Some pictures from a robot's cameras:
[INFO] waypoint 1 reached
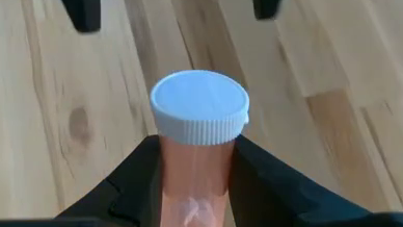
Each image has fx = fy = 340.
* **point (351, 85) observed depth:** 314 millimetres.
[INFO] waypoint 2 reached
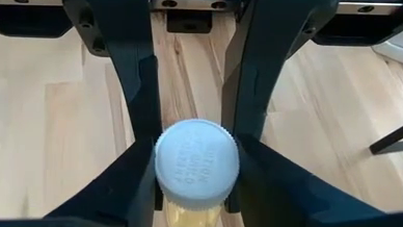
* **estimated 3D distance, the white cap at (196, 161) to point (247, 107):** 40 millimetres.
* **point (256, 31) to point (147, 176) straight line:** 75 millimetres.
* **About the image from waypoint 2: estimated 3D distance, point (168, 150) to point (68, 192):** 276 millimetres.
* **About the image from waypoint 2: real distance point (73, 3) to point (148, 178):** 78 millimetres.
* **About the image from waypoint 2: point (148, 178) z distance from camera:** 84 millimetres.
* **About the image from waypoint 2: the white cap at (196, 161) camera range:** 96 millimetres.
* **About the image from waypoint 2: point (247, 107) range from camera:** 128 millimetres.
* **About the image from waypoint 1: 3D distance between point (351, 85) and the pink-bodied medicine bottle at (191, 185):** 261 millimetres.
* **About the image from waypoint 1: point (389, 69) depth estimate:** 320 millimetres.
